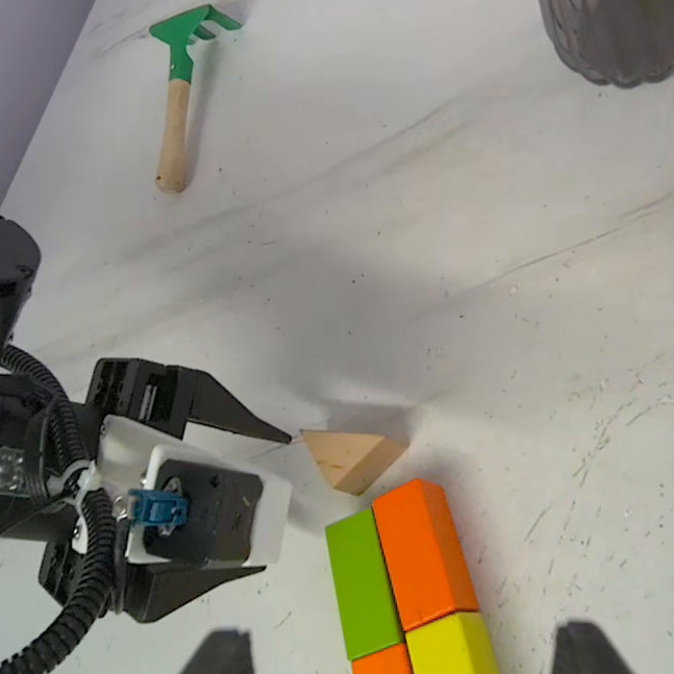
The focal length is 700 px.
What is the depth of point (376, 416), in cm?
41.1
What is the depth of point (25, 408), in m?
0.295
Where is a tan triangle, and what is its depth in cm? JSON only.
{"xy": [354, 458], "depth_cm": 37.5}
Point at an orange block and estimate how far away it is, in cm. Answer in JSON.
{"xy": [417, 524], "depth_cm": 34.4}
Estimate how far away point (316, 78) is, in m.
0.546
